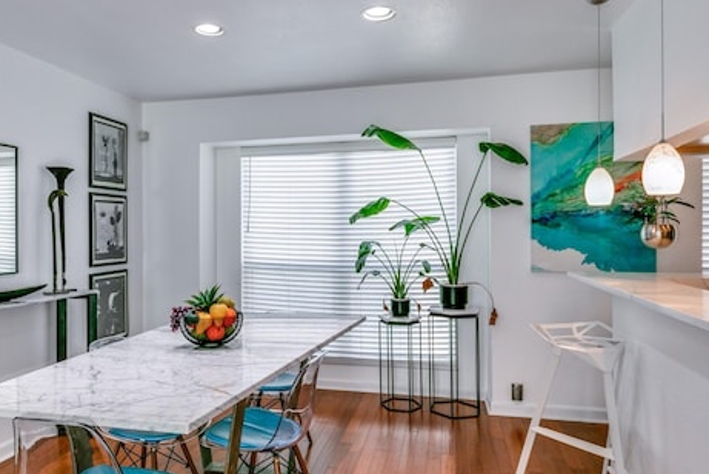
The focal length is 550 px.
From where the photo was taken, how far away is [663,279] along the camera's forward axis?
116 inches

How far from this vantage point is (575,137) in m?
4.06

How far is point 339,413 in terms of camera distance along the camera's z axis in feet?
13.7

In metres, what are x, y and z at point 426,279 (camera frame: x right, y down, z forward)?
(0.56, 0.33, 4.42)

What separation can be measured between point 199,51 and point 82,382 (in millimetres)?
2232

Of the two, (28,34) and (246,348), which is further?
(28,34)

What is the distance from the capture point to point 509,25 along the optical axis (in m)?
3.09

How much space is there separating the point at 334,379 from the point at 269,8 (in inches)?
124

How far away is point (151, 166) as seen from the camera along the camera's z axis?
15.6ft

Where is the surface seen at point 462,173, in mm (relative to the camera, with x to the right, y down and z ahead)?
(858, -515, 4510)

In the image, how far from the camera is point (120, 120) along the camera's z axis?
439 cm

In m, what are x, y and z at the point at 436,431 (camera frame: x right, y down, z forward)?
(0.55, 1.33, 3.84)

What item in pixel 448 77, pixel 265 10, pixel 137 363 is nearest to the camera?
pixel 137 363

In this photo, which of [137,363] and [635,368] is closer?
[137,363]

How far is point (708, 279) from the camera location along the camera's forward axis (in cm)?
303

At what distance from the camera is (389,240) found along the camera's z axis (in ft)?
15.4

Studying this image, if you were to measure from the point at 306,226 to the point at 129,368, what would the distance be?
9.37 feet

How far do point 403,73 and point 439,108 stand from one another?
0.45m

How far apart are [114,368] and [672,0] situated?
271cm

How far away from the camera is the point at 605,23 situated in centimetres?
312

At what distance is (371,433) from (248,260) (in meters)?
1.97

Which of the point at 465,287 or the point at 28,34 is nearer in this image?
the point at 28,34

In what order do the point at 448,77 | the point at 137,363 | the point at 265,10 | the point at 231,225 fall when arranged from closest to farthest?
the point at 137,363 < the point at 265,10 < the point at 448,77 < the point at 231,225
